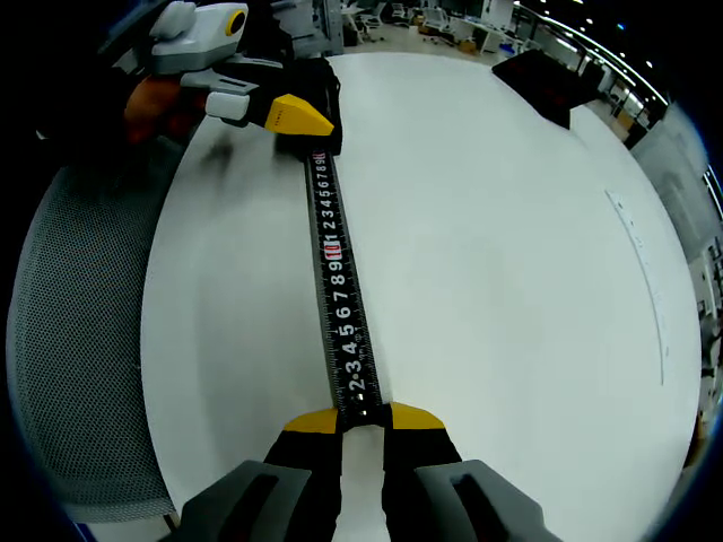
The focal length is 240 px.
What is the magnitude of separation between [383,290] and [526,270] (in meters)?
0.11

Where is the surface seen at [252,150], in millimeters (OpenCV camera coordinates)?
(-116, -143, 201)

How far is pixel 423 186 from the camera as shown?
0.17 m

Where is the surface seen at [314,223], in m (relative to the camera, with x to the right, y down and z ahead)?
(-0.030, -0.040, 0.143)

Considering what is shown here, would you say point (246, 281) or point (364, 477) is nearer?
point (364, 477)

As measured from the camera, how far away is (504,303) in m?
0.14

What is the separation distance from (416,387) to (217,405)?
12.9cm

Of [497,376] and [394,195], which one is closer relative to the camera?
[497,376]

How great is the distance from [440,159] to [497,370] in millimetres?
175

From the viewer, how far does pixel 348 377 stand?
0.11 meters

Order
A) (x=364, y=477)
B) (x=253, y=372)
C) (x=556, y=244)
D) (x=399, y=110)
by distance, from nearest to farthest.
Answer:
1. (x=364, y=477)
2. (x=253, y=372)
3. (x=556, y=244)
4. (x=399, y=110)

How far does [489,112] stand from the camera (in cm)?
21.5

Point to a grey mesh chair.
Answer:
[79, 340]

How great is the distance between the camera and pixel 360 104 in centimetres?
21.6

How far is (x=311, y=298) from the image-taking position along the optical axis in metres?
0.14

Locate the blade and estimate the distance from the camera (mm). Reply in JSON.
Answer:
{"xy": [336, 272], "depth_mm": 128}

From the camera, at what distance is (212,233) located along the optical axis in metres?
0.17

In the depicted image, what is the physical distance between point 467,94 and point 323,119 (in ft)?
0.81

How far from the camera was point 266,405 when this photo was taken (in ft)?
0.41
